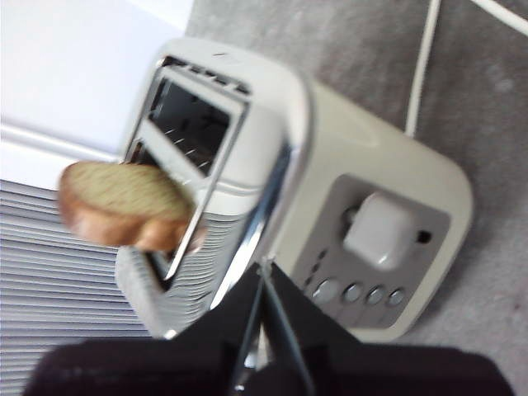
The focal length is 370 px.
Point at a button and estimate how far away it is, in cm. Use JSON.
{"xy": [379, 232], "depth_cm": 16.2}
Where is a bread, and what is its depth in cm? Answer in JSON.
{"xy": [124, 203], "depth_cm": 22.1}
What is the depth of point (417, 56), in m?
0.33
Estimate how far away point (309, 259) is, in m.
0.17
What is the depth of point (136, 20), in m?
0.85
